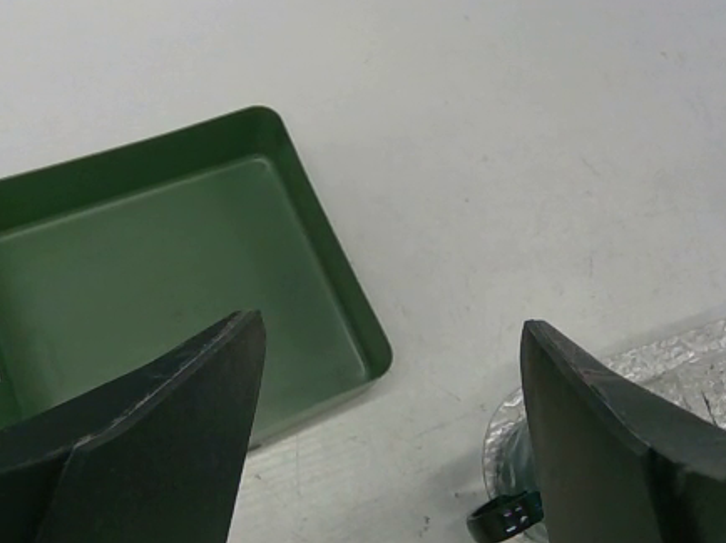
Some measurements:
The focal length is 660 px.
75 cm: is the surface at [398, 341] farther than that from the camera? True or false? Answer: False.
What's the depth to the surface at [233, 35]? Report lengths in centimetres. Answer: About 48.8 cm.
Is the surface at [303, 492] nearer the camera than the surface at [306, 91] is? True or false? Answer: True.
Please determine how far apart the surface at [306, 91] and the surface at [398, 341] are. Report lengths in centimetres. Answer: About 19.6 cm.
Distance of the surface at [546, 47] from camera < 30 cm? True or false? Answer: False.
